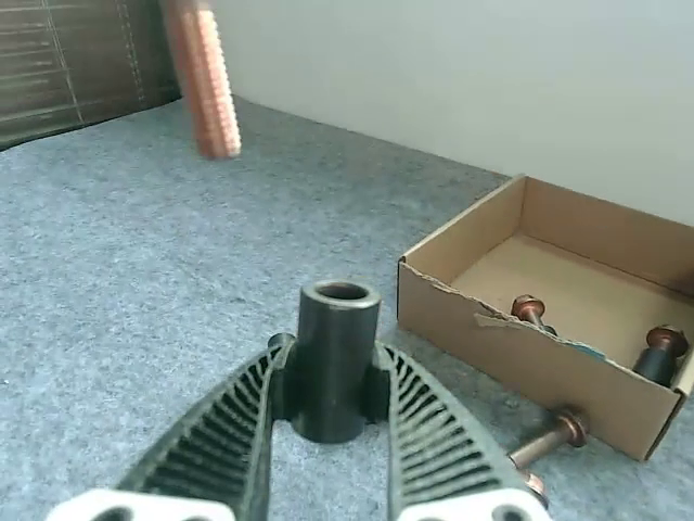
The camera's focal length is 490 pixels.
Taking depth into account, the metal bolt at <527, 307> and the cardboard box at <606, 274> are 9.2 cm apart.
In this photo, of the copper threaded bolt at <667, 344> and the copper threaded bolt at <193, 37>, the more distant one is the copper threaded bolt at <667, 344>.
